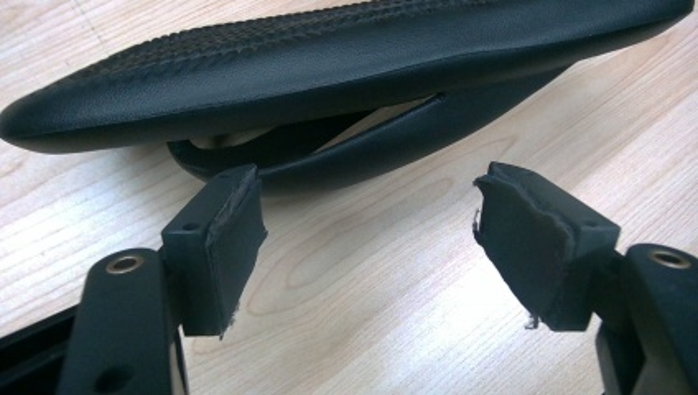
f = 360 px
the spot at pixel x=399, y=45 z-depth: 0.12 m
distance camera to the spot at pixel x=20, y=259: 0.17 m
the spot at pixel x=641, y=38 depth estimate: 0.14 m
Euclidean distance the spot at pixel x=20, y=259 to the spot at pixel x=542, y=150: 0.28 m
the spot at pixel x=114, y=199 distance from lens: 0.18 m
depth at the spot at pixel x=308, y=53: 0.12 m
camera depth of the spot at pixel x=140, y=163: 0.19 m
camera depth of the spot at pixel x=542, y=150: 0.21 m
